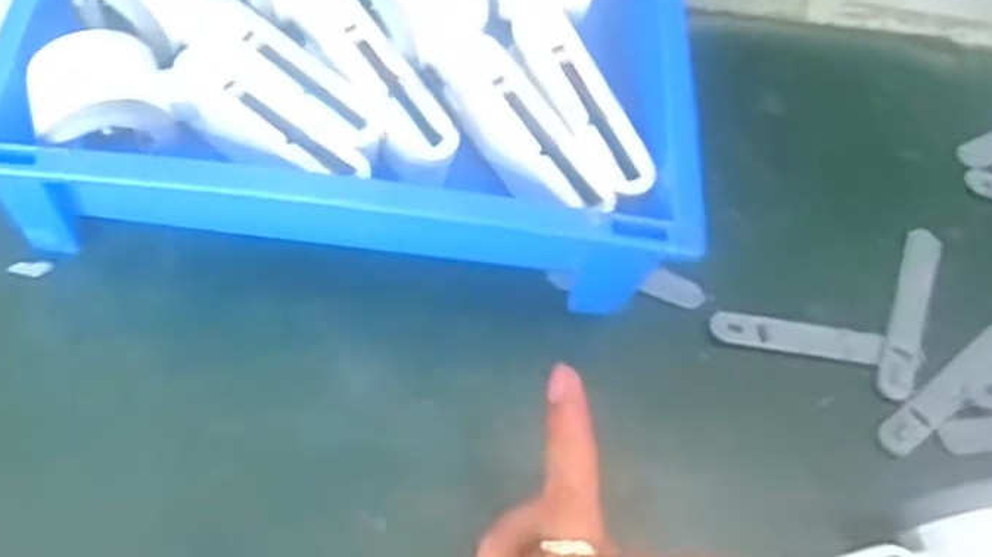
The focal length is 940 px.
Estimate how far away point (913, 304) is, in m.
0.438
